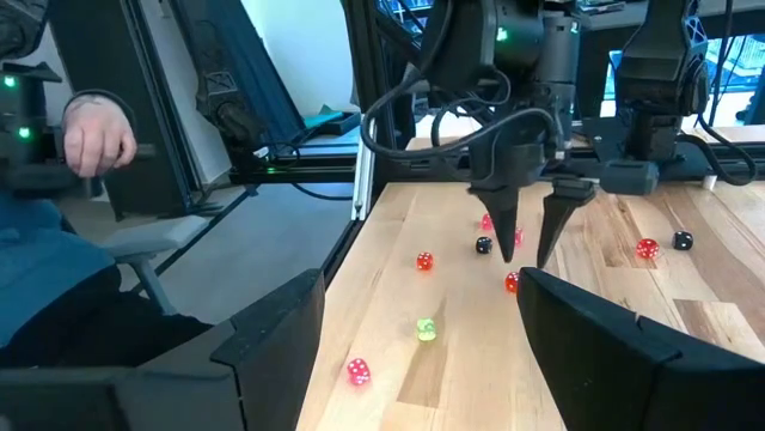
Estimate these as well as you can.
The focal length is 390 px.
Input: How much approach distance remains between the fingertips and the red die seen at 360,375? Report lengths in meters. Leave out the unit.
Output: 0.137
Input: Which way is the red die seen at 360,375, left or right of the gripper jaws?
Output: left
